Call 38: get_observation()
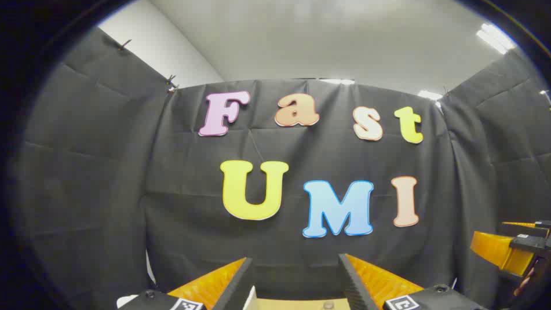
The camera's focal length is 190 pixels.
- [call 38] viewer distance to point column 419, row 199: 76.7 centimeters
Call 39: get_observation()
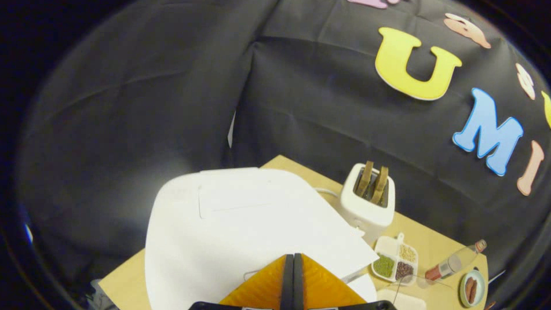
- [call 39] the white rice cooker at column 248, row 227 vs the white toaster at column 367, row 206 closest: The white rice cooker
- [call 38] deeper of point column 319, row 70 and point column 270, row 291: Point column 319, row 70
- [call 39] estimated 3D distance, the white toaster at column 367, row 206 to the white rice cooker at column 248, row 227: 28.5 centimeters
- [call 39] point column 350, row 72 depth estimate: 60.3 centimeters
